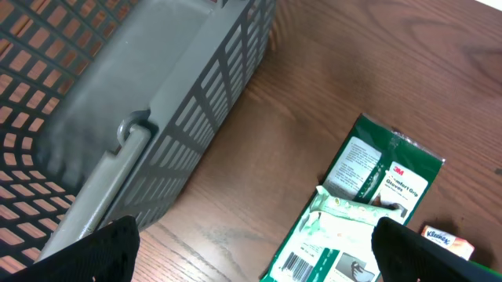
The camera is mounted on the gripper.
In the pointing direction, the distance still to close between the jaws and the green-and-white pack is 25.2 centimeters.
In the pointing direction, the distance still to close between the jaws and the grey basket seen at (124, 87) is 33.2 centimeters.
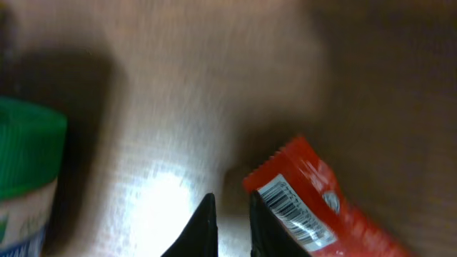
In the pointing direction, the distance still to close between the jaws and the red snack packet is 0.6 centimeters.
